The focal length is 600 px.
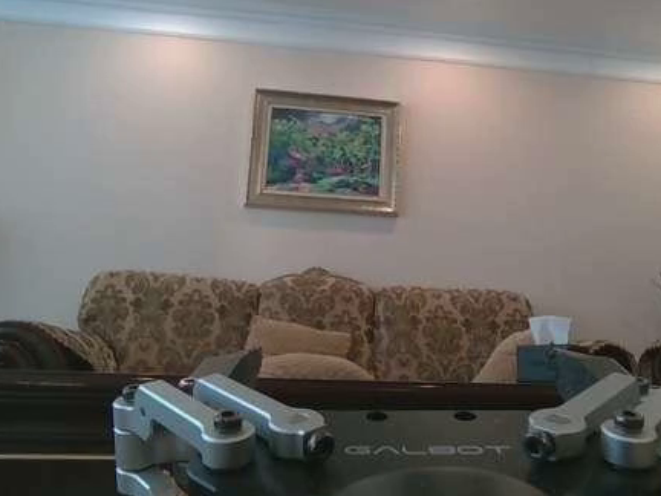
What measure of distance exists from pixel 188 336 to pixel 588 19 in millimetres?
2711

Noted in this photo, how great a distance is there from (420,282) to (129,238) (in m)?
1.451

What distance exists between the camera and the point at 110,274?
2.684 meters

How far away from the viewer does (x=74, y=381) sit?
0.802m

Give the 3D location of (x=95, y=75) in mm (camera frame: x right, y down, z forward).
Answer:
(-1217, -900, 3166)

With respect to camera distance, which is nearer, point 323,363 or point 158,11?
point 323,363

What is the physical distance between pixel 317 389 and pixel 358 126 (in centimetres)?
254.1

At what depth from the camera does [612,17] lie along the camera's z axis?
3.184 metres

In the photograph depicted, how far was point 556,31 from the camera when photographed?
3.350m

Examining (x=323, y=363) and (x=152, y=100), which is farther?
(x=152, y=100)

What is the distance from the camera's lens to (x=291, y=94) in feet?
10.518

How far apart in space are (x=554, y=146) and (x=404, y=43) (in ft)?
3.397

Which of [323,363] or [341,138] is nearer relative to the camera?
[323,363]

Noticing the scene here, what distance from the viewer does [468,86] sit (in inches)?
130.98

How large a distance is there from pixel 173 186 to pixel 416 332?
1.420 meters

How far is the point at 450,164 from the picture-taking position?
3.206m

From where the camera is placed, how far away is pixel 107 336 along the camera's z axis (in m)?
2.577

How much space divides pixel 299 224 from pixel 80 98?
4.255ft

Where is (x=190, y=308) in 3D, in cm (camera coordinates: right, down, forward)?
(-59.9, 25.8, 265.4)

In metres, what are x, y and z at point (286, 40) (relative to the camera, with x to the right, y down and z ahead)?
(-0.239, -1.153, 3.297)

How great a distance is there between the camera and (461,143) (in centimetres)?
323.8
